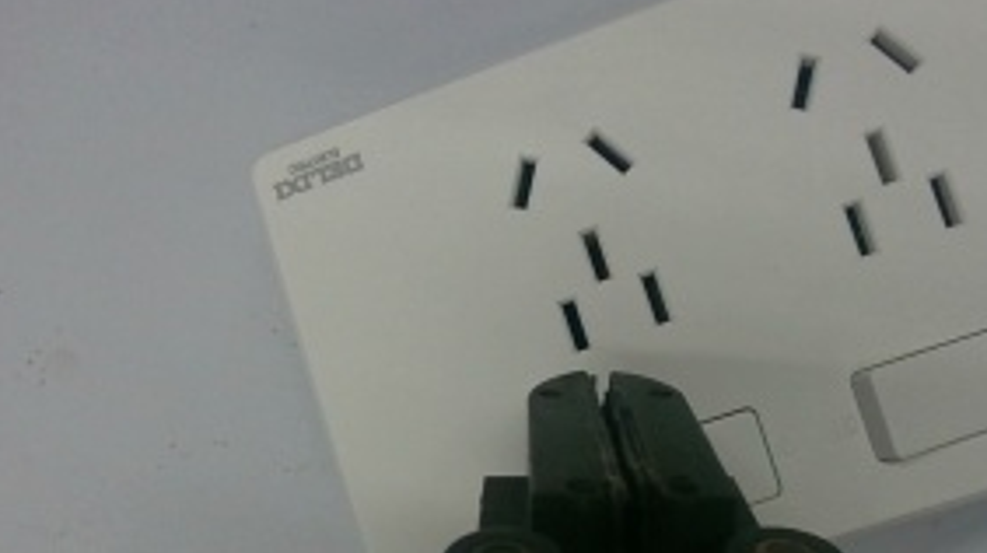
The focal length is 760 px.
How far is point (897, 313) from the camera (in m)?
0.109
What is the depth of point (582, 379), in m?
0.113
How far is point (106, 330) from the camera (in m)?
0.150
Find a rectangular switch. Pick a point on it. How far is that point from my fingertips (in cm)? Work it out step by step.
Where the fingertips would meet: at (594, 435), depth ≈ 11.2 cm
Rectangular switch: at (964, 383), depth ≈ 10.7 cm
Forward = object depth − fingertip depth = 10.7 − 11.2 = -0.5 cm
Right of the fingertips ≈ 5.2 cm
Down from the fingertips ≈ -0.8 cm
Distance = √(forward² + right² + down²) = √((-0.5)² + 5.2² + (-0.8)²) = 5.3 cm
